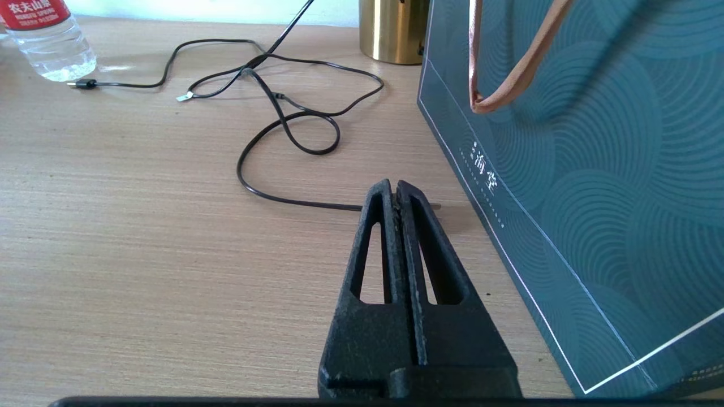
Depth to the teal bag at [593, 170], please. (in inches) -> 7.0 inches.
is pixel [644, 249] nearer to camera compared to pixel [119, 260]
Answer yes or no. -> Yes.
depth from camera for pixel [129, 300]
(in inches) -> 10.0 inches.
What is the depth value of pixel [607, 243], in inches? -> 6.9 inches.
